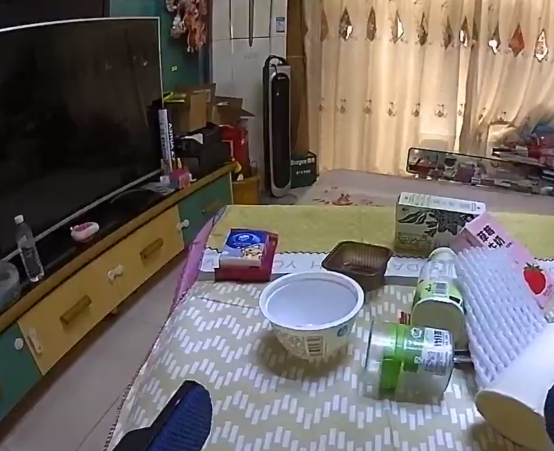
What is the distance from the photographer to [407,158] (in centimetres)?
288.8

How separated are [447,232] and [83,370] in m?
1.426

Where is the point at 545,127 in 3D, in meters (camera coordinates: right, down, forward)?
(1.881, -0.775, 2.442)

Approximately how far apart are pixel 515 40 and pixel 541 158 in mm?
885

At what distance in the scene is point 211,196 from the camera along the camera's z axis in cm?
221.0

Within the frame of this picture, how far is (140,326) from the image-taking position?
1.620 meters

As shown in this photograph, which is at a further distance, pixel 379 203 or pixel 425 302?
pixel 379 203

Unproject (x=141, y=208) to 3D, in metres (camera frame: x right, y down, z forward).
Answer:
(-0.600, -0.083, 1.744)

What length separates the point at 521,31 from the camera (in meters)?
2.274

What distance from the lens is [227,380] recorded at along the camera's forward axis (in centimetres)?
34.4

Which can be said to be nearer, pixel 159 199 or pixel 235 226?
pixel 235 226

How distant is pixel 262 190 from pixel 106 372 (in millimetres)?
1648

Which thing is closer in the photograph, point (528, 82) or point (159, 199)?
point (159, 199)

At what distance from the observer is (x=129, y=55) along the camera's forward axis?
182.8cm

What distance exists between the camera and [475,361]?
29.1cm

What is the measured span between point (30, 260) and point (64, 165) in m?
0.503

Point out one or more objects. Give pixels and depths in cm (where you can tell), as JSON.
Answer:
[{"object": "white paper bowl", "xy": [311, 314], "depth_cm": 40.4}, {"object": "white foam mesh sleeve", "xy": [493, 309]}, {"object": "clear green-labelled plastic bottle", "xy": [410, 360]}, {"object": "dark flat television", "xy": [24, 142]}, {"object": "pink strawberry milk carton", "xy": [535, 280]}]

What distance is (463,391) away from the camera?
0.302 meters
